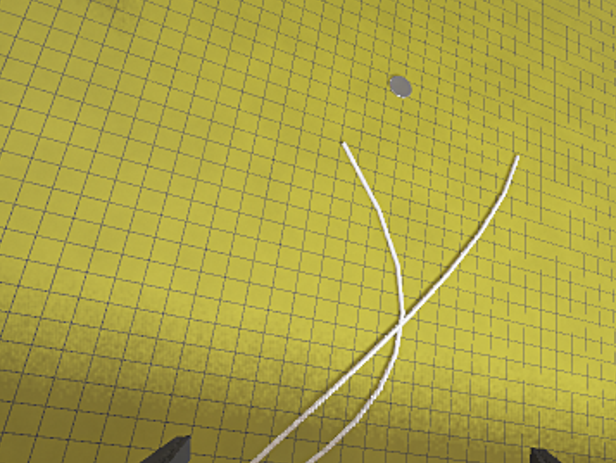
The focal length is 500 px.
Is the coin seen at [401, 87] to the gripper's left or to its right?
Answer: right
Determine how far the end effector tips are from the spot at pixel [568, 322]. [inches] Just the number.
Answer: 16.1
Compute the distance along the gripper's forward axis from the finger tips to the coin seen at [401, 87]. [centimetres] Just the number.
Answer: 38.4
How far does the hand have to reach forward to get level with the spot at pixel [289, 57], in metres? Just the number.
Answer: 0.348
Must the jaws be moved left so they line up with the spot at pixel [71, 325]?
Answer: yes
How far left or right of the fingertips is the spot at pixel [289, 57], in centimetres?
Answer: left 7.1
